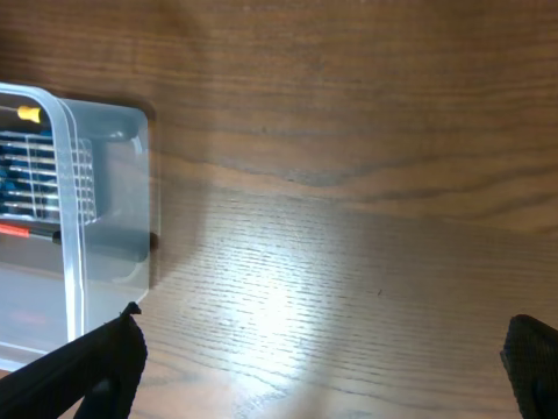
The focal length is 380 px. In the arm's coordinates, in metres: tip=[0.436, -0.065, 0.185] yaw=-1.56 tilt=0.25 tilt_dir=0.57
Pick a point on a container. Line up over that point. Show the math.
Container: pixel (38, 290)
Spot straight below the gripper: (358, 199)
Gap right in the picture ≈ -0.301 m
Gap up in the picture ≈ -0.100 m
Picture right, in the arm's axes = (cos(yaw), sin(yaw)) = (cos(-1.56), sin(-1.56)) = (0.011, -1.000)
Picture up, in the arm's axes = (-sin(yaw), cos(yaw)) = (1.000, 0.011)
Move = gap right * picture right + gap up * picture up = -0.301 * (0.011, -1.000) + (-0.100) * (1.000, 0.011) = (-0.103, 0.300) m
New position = tip + move = (0.436, -0.065) + (-0.103, 0.300) = (0.333, 0.235) m
Distance to move = sqrt((-0.103)^2 + 0.300^2) = 0.317 m
Lined up to begin with (within 0.02 m)? 0.317 >= 0.02, so no
